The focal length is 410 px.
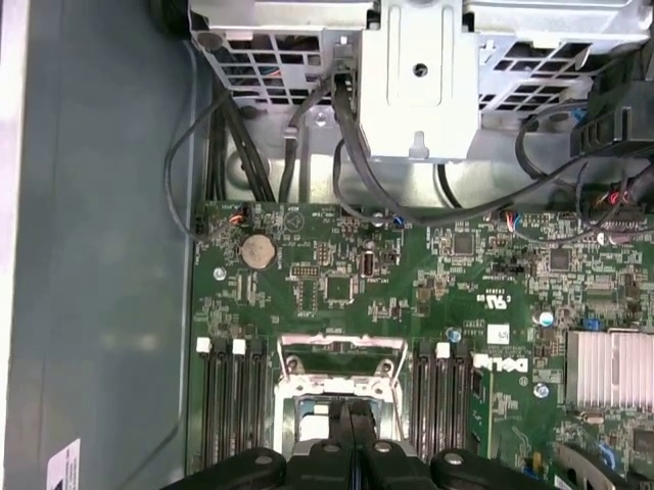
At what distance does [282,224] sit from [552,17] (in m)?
0.17

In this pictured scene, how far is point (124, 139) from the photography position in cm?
16.4

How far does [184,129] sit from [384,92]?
0.405 feet

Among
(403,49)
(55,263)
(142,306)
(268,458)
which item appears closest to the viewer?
(268,458)

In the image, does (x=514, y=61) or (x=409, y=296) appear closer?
(x=514, y=61)

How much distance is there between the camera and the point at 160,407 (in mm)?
212

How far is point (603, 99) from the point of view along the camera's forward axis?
0.602 feet

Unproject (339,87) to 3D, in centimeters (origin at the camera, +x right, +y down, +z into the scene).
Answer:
(0.7, -7.4, 18.6)

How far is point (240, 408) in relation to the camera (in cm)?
24.1

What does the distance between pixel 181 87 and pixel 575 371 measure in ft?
0.91

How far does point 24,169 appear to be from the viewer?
0.10m

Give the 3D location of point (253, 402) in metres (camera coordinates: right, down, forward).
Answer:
(-0.042, 0.092, 0.242)

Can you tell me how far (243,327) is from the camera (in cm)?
24.5

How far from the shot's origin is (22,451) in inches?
4.22

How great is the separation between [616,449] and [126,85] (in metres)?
0.32

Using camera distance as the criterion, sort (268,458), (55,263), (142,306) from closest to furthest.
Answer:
(268,458) < (55,263) < (142,306)

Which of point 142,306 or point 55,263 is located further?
point 142,306

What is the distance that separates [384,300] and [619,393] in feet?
0.48

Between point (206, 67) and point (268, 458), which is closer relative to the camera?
point (268, 458)

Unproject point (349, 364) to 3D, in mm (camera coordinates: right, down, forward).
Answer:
(15, 69, 243)

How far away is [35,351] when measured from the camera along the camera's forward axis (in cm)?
10.7

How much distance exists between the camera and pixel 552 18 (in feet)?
0.55

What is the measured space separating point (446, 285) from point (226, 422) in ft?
0.51
